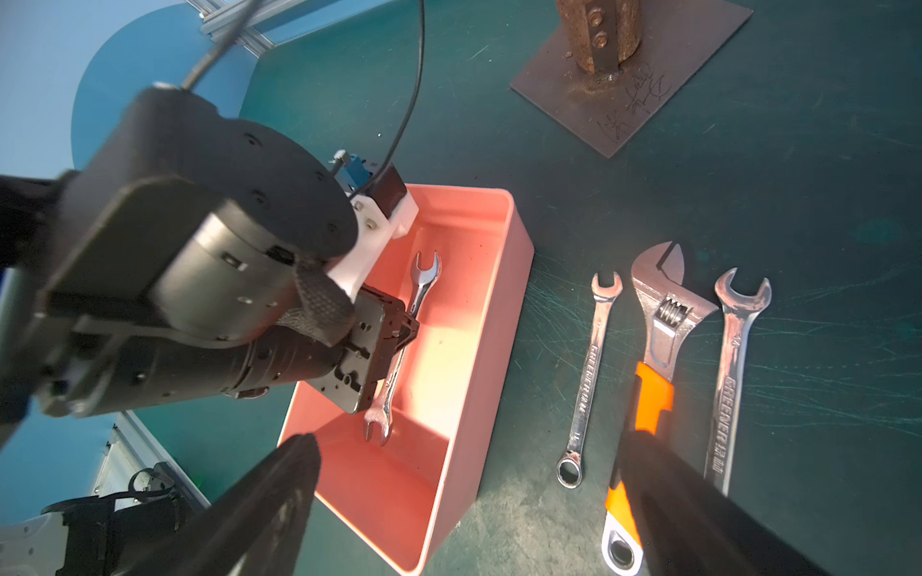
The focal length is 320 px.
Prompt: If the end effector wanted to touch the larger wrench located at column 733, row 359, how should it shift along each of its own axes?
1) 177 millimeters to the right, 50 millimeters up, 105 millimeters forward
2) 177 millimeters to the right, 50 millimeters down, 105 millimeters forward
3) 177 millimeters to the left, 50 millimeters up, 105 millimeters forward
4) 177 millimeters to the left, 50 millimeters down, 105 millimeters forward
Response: 2) 177 millimeters to the right, 50 millimeters down, 105 millimeters forward

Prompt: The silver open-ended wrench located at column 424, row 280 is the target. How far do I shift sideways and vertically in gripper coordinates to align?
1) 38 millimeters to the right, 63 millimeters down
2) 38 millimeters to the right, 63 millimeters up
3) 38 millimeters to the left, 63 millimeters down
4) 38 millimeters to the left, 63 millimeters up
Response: 3) 38 millimeters to the left, 63 millimeters down

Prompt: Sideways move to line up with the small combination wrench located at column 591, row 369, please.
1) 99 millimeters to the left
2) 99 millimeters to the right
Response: 2) 99 millimeters to the right

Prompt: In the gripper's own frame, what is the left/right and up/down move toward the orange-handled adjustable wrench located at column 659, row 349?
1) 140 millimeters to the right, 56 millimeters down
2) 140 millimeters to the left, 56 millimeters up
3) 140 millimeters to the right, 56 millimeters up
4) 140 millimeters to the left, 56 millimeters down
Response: 1) 140 millimeters to the right, 56 millimeters down

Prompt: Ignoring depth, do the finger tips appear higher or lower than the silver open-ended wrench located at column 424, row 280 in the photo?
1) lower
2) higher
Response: 1) lower

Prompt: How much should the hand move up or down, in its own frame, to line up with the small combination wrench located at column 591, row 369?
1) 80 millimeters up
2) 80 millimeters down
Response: 2) 80 millimeters down

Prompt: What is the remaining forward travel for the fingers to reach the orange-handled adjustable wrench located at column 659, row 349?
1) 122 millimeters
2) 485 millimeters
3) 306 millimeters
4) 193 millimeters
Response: 1) 122 millimeters

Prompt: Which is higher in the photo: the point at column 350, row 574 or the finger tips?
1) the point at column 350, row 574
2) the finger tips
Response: 2) the finger tips

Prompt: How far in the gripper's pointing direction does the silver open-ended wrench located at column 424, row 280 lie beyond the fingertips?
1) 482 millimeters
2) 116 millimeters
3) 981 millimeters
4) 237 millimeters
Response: 4) 237 millimeters

